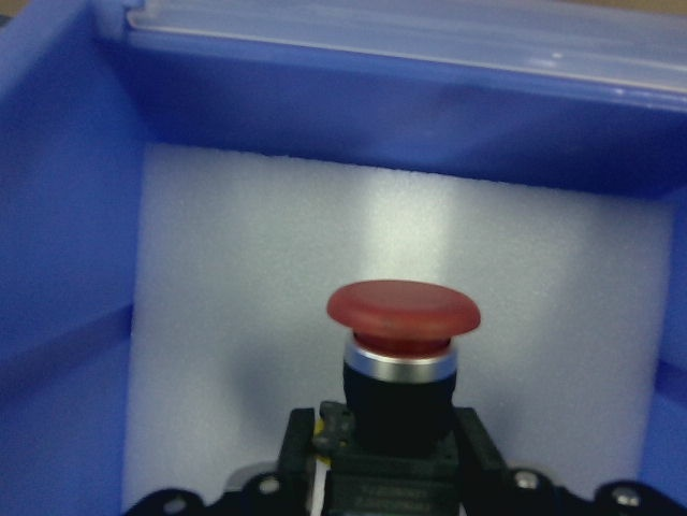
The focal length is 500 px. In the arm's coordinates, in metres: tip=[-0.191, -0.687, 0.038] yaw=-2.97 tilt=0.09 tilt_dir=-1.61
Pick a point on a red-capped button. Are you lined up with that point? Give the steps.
Red-capped button: at (399, 317)
Spot straight below the gripper: (382, 438)
Offset right in the image ~ 0.004 m
Offset up in the image ~ 0.041 m
Image right, in the arm's axes = (cos(yaw), sin(yaw)) = (cos(-2.97), sin(-2.97)) = (-0.985, -0.171)
Image up, in the arm's axes = (-sin(yaw), cos(yaw)) = (0.171, -0.985)
Move = offset right * image right + offset up * image up = 0.004 * (-0.985, -0.171) + 0.041 * (0.171, -0.985) = (0.003, -0.041) m
Goal = tip + move = (-0.191, -0.687) + (0.003, -0.041) = (-0.188, -0.728) m
Distance to move = sqrt(0.003**2 + (-0.041)**2) = 0.041 m
Lined up (within 0.02 m)? 0.041 >= 0.02, so no
